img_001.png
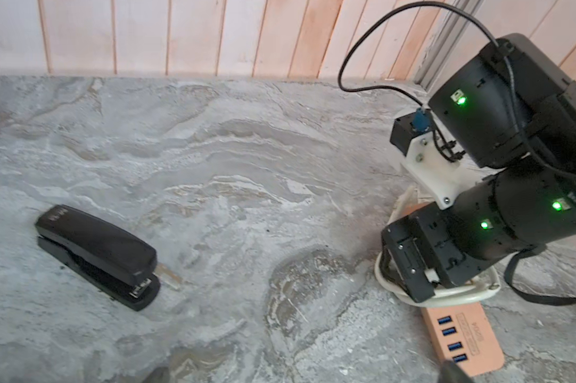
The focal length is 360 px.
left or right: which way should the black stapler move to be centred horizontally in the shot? Right
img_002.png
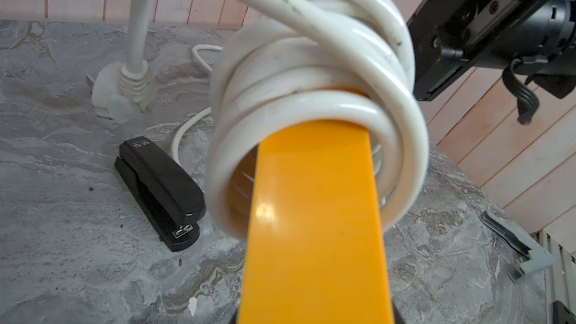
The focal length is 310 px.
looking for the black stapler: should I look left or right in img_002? Left
